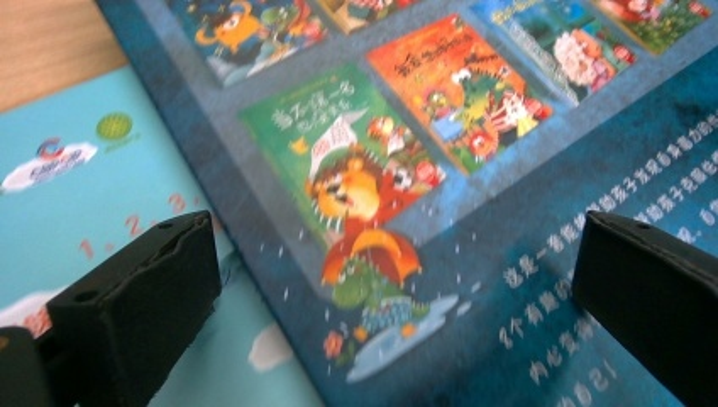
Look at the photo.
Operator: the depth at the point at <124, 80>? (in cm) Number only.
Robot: 12.8
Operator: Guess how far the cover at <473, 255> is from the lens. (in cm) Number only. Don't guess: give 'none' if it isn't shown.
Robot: 8.8
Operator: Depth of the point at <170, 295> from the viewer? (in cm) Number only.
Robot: 6.7
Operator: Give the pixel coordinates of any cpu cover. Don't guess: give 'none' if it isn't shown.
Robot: none
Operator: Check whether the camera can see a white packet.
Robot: nope
